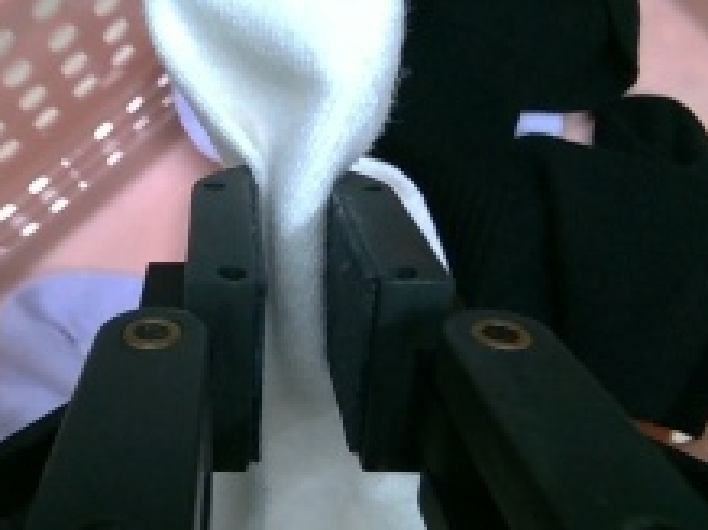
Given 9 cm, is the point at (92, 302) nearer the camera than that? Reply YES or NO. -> NO
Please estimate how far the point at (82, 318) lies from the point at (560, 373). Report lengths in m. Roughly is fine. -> roughly 0.17 m
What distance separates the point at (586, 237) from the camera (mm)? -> roughly 218 mm
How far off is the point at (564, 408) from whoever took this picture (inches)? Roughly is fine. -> roughly 3 in
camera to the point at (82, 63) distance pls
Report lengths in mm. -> roughly 188 mm
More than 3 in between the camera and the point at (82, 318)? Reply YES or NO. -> YES
